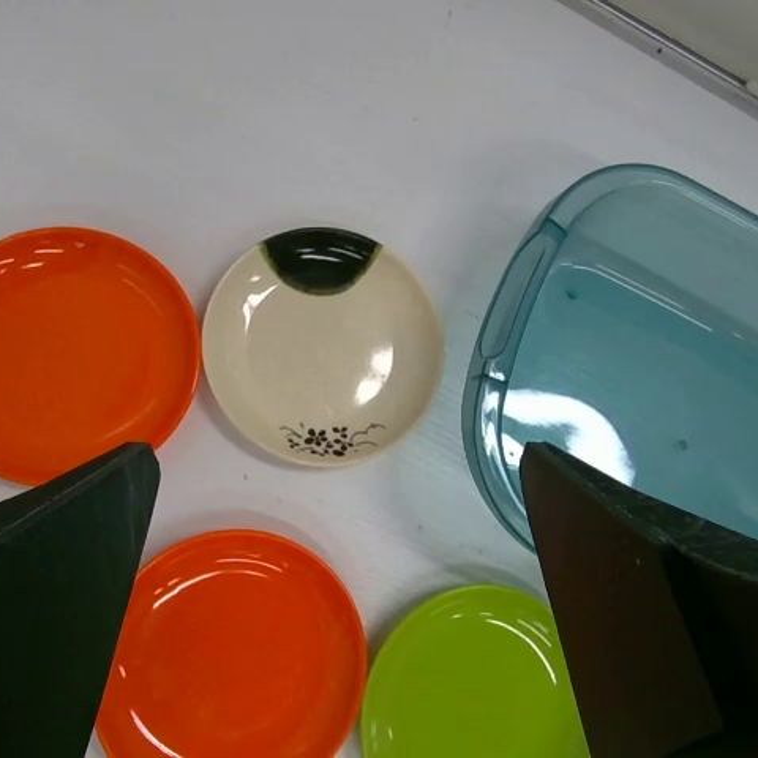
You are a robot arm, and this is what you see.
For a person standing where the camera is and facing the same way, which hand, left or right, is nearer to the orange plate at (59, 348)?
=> left
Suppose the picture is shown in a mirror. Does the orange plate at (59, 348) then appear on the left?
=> no
